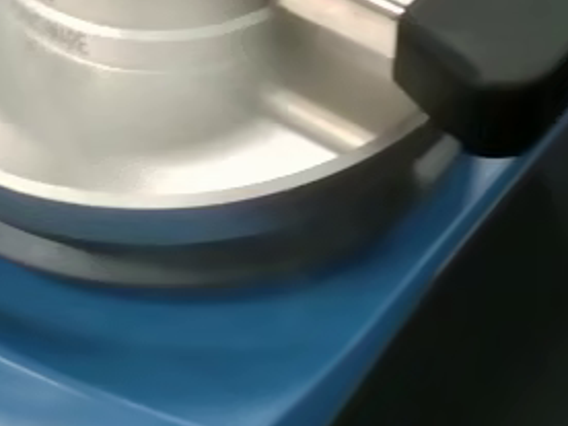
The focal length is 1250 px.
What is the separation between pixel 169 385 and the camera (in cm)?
24.4

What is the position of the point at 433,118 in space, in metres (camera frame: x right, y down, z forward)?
(0.027, -0.017, 0.226)

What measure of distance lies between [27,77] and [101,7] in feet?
0.072

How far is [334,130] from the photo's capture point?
24.2 cm

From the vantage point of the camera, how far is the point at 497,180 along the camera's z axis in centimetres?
28.1

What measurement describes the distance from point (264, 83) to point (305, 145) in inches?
0.67

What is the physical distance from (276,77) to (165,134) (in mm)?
25

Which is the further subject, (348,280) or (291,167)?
(348,280)

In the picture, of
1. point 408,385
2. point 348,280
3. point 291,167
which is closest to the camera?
point 291,167

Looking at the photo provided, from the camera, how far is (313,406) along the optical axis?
24.8cm

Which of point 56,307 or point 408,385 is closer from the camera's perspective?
point 56,307

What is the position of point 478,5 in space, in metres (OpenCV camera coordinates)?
(0.034, -0.037, 0.225)

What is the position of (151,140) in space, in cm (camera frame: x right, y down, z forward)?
(-2.5, -1.4, 24.2)

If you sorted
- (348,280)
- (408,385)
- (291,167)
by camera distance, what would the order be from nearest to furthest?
1. (291,167)
2. (348,280)
3. (408,385)

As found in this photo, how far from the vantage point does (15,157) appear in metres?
0.240

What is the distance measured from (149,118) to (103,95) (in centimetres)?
1.1

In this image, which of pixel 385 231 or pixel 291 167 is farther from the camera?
pixel 385 231

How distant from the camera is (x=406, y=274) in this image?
26.4 cm

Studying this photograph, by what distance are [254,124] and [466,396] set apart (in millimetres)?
103

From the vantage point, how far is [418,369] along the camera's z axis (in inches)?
12.31

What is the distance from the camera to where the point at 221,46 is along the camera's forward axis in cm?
24.6

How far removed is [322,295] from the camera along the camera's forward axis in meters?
0.258
